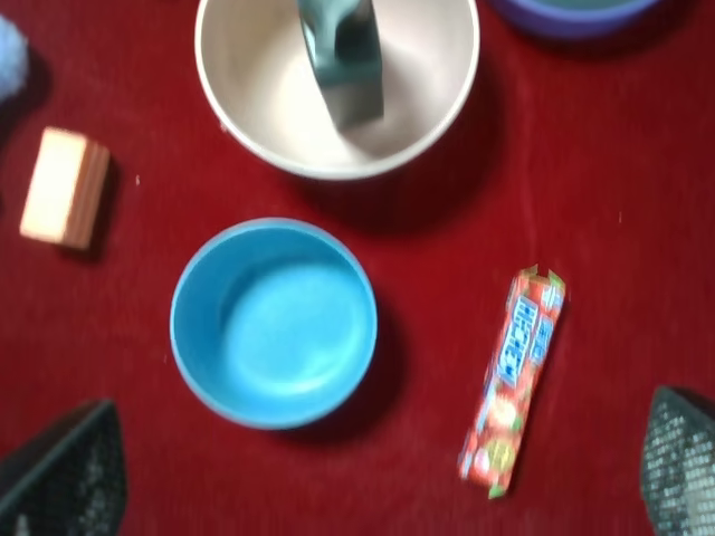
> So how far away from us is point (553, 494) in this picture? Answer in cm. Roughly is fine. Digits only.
42
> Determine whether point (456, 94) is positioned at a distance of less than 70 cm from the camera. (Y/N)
Y.
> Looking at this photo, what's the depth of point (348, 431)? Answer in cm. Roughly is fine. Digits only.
43
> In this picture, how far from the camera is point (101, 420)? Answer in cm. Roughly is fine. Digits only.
11
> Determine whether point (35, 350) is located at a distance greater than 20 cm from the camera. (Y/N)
Y.
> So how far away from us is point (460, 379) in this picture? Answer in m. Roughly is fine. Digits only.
0.42
